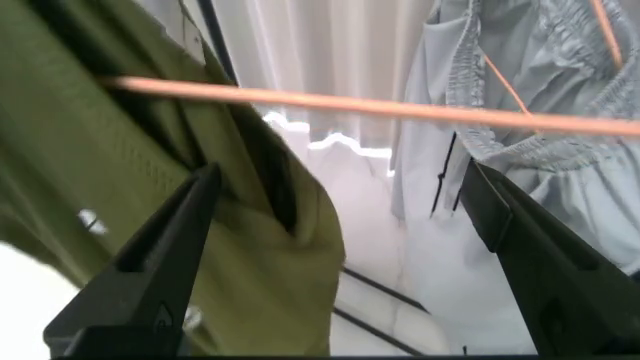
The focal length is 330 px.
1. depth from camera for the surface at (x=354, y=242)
Close to 1.23 meters.
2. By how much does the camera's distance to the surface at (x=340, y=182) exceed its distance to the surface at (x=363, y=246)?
by 0.21 meters
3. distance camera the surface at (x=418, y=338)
Depth: 1.01 meters.
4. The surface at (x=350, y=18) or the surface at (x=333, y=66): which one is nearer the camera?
The nearer one is the surface at (x=350, y=18).
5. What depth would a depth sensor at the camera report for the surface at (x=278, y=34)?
That's 1.27 meters.
